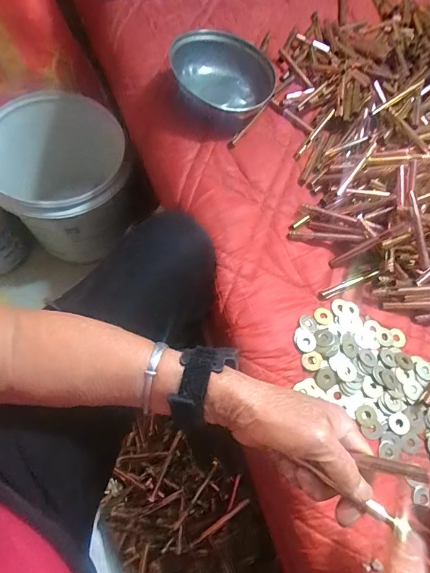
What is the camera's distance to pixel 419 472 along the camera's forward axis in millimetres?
244

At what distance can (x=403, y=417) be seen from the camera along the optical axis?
368mm

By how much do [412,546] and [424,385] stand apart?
0.193 metres

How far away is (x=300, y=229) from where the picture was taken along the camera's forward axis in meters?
0.436

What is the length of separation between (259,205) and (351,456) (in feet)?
0.976

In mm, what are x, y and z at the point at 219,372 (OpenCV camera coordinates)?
(4, 68, 279)

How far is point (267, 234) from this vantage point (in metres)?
0.432

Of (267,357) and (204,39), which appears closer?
(267,357)

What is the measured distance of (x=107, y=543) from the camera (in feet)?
1.410

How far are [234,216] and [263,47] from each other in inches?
12.20

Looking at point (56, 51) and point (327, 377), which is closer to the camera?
point (327, 377)

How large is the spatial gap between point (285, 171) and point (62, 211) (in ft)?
1.321

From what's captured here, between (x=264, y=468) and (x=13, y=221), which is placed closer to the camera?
(x=264, y=468)

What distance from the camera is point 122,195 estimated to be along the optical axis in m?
0.657

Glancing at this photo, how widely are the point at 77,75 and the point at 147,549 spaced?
940 mm

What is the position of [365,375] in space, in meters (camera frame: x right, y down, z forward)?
(0.161, 0.096, 0.377)

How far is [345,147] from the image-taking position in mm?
464

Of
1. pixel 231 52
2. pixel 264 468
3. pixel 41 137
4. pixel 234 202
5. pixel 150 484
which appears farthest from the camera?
pixel 41 137

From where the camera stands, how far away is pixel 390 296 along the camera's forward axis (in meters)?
0.409

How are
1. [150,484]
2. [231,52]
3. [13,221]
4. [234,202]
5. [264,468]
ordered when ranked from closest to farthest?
[264,468] → [234,202] → [231,52] → [150,484] → [13,221]

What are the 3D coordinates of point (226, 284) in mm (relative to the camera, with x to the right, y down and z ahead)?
(13, -2, 399)

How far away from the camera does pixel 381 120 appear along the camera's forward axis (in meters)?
0.466

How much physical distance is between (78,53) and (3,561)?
0.823 metres
